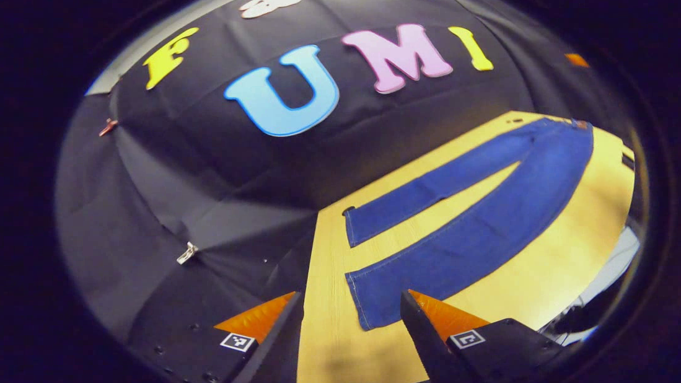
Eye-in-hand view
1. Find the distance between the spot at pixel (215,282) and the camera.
489 millimeters
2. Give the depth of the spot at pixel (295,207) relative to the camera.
739 millimeters
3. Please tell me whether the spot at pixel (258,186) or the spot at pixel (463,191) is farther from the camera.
the spot at pixel (258,186)
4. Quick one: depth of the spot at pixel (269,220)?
691 millimeters
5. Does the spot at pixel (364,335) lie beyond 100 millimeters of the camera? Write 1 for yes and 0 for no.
1
